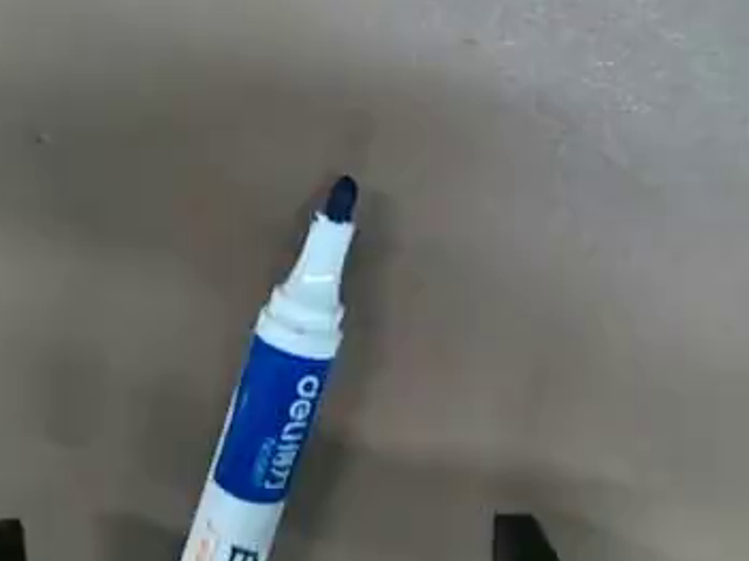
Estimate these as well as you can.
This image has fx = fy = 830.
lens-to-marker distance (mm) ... 145
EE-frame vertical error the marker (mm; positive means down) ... -10
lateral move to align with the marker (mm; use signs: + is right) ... -3
